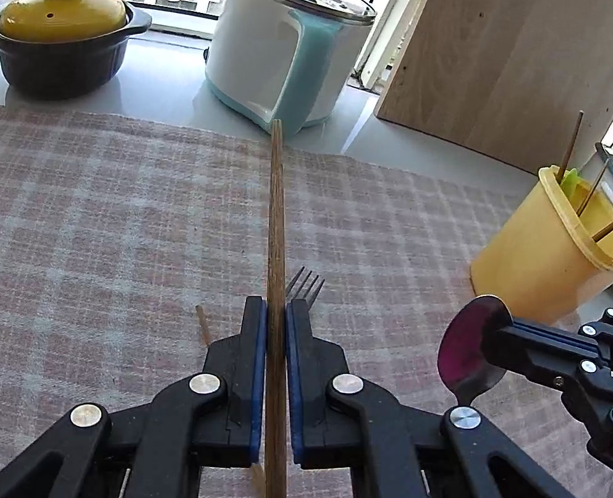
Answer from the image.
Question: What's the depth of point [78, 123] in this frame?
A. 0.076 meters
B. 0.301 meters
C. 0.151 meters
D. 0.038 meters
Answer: B. 0.301 meters

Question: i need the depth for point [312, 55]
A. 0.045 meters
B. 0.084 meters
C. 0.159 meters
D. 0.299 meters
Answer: D. 0.299 meters

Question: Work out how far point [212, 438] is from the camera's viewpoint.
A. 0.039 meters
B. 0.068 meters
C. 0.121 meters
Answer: B. 0.068 meters

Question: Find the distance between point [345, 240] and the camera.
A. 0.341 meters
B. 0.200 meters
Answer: A. 0.341 meters

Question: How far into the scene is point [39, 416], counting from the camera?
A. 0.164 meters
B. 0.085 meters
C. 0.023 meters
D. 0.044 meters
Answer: A. 0.164 meters

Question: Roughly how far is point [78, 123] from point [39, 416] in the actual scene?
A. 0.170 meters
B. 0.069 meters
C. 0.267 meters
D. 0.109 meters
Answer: C. 0.267 meters

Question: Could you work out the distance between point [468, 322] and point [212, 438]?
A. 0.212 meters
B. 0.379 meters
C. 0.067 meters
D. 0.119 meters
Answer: D. 0.119 meters

